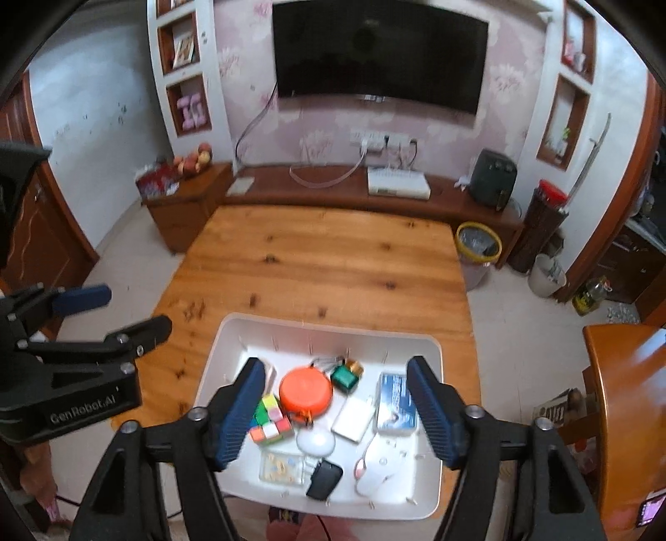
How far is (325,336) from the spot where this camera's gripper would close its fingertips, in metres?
0.226

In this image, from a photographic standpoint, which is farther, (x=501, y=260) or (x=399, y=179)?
(x=501, y=260)

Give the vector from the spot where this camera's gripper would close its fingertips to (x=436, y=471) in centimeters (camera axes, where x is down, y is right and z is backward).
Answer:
(17.2, 11.5, -10.4)

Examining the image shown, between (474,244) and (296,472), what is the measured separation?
1247 mm

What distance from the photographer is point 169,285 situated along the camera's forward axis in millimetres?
492

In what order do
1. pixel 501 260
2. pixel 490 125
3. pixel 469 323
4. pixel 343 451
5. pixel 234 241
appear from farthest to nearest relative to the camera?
pixel 501 260, pixel 490 125, pixel 234 241, pixel 469 323, pixel 343 451

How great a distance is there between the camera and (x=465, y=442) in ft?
0.211

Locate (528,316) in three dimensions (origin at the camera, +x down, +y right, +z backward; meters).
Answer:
(0.126, 1.110, -1.183)

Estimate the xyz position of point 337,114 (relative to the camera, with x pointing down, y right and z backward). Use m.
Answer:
(-0.987, 0.004, -1.163)

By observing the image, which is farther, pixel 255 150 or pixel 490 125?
pixel 255 150

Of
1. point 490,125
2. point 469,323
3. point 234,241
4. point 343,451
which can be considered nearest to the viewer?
point 343,451

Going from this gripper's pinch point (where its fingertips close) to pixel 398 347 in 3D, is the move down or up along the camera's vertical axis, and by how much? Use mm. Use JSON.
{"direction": "down", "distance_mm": 39}

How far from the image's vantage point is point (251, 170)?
4.698ft

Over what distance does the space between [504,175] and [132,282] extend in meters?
2.334

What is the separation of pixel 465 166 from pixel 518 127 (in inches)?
18.14

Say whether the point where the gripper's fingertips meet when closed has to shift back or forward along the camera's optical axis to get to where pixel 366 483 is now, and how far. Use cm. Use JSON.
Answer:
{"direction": "forward", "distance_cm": 12.7}

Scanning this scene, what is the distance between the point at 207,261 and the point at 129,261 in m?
1.584

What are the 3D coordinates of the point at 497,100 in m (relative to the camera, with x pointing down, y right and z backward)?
(-1.063, 0.882, -0.896)

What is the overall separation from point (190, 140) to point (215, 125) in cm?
20.9

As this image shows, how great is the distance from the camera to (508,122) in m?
0.977

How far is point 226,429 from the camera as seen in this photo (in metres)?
0.072

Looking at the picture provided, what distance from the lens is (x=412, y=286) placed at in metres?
0.494

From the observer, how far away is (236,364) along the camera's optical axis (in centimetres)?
38.0

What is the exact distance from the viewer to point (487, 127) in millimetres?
1051

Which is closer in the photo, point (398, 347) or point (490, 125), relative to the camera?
point (398, 347)

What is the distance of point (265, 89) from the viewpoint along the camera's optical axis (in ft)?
3.416

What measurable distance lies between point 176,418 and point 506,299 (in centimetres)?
156.4
